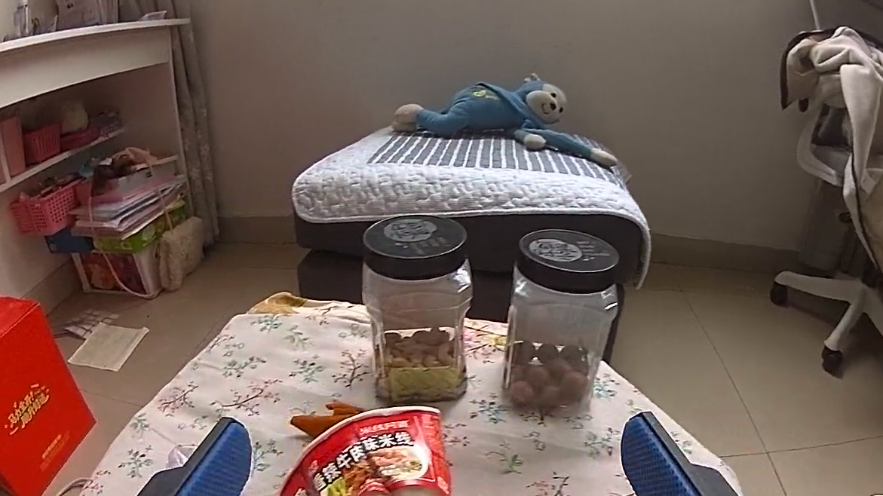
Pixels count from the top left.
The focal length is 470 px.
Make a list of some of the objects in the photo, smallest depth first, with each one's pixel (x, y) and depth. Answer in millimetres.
1. clear jar with black lid: [564, 307]; 379 mm
2. clear jar with black lid: [417, 283]; 382 mm
3. blue stuffed toy: [525, 113]; 902 mm
4. white plastic bin: [136, 274]; 1090 mm

